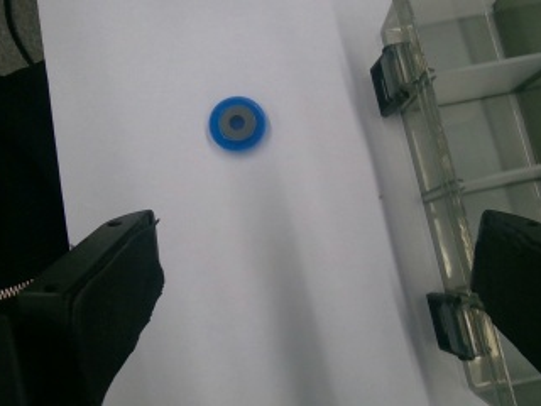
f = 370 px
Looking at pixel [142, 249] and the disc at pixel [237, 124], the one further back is the disc at pixel [237, 124].
